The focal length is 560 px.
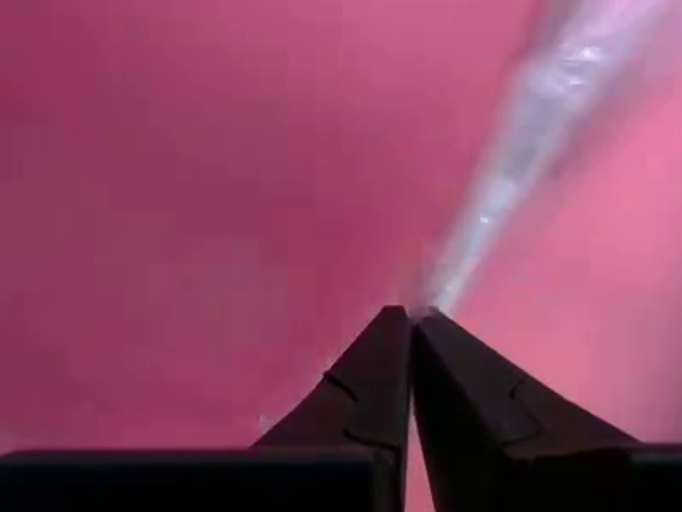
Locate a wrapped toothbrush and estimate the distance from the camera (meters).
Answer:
(526, 140), 0.171 meters

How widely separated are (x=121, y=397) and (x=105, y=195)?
0.044 meters

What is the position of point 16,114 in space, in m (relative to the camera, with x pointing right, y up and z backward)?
(-0.061, 0.026, -0.106)

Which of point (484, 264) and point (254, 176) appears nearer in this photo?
point (254, 176)

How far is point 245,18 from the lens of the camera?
0.124 metres

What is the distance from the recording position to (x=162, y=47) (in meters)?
0.117

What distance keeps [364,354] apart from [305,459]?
4.8cm

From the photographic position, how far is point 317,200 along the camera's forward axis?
14.0cm

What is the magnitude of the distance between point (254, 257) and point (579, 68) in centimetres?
12.3

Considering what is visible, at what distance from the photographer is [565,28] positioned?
0.562 feet

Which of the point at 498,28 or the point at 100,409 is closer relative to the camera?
the point at 100,409

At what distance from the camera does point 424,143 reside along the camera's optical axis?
6.02 inches

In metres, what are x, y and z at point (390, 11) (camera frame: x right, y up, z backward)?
(0.013, 0.062, -0.141)

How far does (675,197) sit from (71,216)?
0.211 metres

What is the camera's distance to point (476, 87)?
0.158 meters

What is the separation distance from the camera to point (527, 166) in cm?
17.3

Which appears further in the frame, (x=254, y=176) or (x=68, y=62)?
(x=254, y=176)

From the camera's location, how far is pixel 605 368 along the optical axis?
210 millimetres
